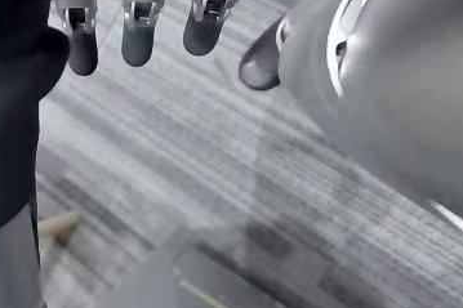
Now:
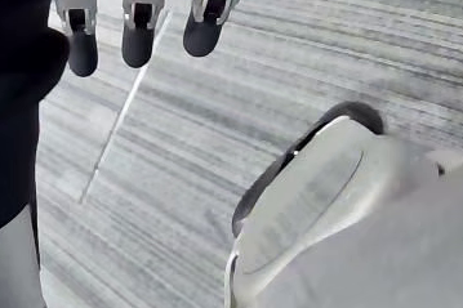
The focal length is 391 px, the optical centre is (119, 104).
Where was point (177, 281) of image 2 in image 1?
[186, 111]
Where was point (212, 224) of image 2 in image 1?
[220, 67]
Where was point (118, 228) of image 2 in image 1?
[134, 72]
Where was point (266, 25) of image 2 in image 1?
out of view
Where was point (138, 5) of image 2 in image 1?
on the gripper
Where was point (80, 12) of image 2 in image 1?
on the gripper
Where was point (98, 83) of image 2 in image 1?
out of view
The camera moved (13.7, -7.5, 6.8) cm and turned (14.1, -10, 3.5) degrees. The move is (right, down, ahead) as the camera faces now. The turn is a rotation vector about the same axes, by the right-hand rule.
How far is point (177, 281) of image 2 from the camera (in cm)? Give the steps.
In image 1: (186, 111)
Lens distortion: small
With the camera's turn undone = (186, 111) rotated by (-14.1, 10, -3.5) degrees = (267, 206)
Parallax in x = 267 - 177 = 90 px
Pixels from centre = 267 - 119 = 148 px
Depth = (focal length * move right - pixels from centre * move ahead) / parallax = (391 * 13.7 - 148 * 6.8) / 90 = (5356.7 - 1006.4) / 90 = 4350.3 / 90 = 48.3 cm
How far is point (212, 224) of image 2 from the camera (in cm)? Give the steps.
In image 1: (220, 67)
Lens distortion: small
With the camera's turn undone = (220, 67) rotated by (-14.1, 10, -3.5) degrees = (298, 156)
Parallax in x = 298 - 212 = 86 px
Pixels from centre = 298 - 119 = 179 px
Depth = (focal length * move right - pixels from centre * move ahead) / parallax = (391 * 13.7 - 179 * 6.8) / 86 = (5356.7 - 1217.2) / 86 = 4139.5 / 86 = 48.1 cm
